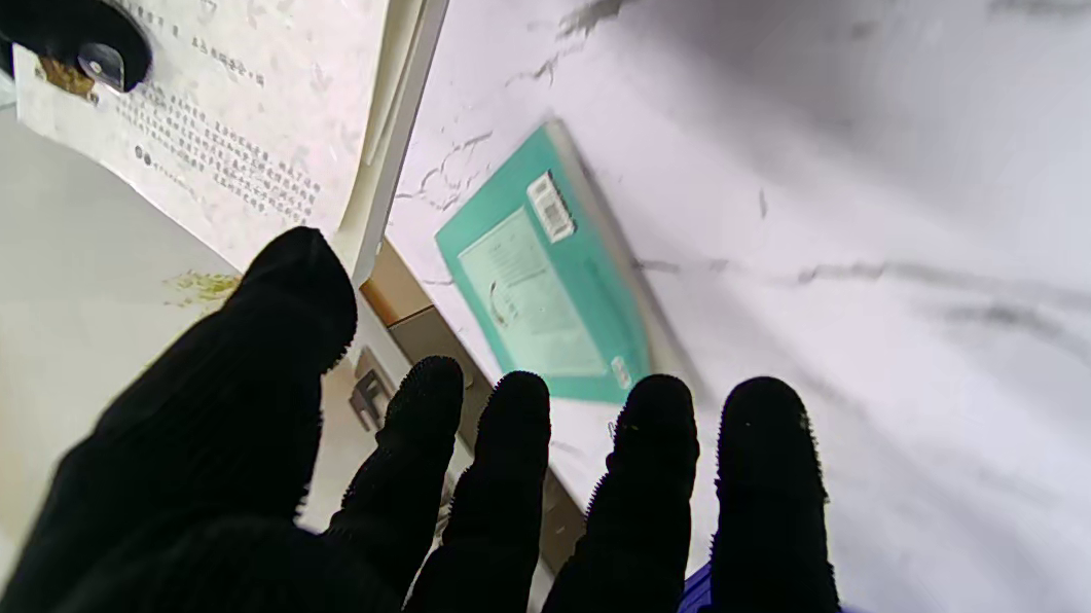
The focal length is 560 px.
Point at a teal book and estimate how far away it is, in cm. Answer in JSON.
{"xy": [533, 248], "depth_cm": 31.2}
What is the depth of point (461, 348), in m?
0.716
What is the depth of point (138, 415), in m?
0.063
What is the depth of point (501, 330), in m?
0.413
